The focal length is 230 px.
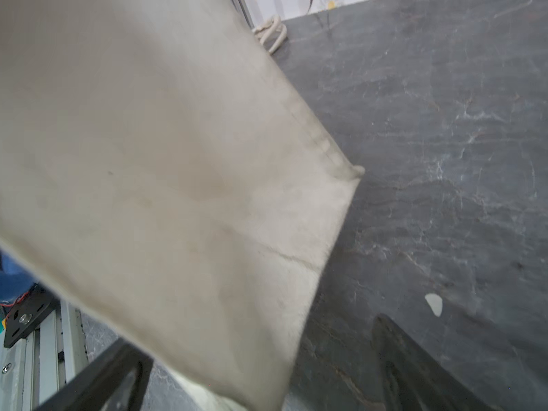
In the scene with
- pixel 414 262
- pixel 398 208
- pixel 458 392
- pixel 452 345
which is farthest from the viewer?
pixel 398 208

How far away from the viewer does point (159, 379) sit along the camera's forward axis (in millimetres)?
187

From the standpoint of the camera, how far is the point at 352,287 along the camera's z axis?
6.87 inches

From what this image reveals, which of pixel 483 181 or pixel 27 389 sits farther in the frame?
pixel 27 389

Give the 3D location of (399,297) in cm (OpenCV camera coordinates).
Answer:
(8.2, 5.7, 16.0)

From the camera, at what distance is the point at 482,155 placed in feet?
0.643

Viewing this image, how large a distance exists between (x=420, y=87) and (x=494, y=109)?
75 mm

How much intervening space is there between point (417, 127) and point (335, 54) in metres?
0.232

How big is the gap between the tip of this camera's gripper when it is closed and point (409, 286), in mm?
115

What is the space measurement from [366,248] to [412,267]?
3.2 centimetres

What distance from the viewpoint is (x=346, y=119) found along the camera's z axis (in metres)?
0.287

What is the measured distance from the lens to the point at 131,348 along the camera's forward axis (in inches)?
3.06

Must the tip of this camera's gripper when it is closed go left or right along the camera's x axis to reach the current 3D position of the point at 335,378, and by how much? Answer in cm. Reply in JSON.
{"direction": "right", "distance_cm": 4.3}

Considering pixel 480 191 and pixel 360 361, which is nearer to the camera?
pixel 360 361

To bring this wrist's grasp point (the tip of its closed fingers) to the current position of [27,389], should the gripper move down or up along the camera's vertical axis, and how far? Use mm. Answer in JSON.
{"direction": "down", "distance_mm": 133}

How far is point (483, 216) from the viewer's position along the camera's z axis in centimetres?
17.0

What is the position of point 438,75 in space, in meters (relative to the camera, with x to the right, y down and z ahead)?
(0.184, -0.136, 0.268)

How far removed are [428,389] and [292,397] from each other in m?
0.109

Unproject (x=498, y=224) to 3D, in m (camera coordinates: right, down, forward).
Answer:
(0.149, 0.012, 0.164)

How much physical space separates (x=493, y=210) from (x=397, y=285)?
8.2 cm

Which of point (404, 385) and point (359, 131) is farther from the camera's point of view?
point (359, 131)

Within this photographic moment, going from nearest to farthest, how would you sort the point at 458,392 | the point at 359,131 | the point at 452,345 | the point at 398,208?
the point at 458,392 → the point at 452,345 → the point at 398,208 → the point at 359,131

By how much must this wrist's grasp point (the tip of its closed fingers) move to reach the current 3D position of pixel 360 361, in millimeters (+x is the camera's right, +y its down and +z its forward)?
(58, 41, 52)

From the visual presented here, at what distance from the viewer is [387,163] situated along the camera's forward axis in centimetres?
22.6

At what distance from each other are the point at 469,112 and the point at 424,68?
0.310 feet

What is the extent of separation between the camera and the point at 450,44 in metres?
0.294

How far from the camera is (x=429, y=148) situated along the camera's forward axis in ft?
0.715
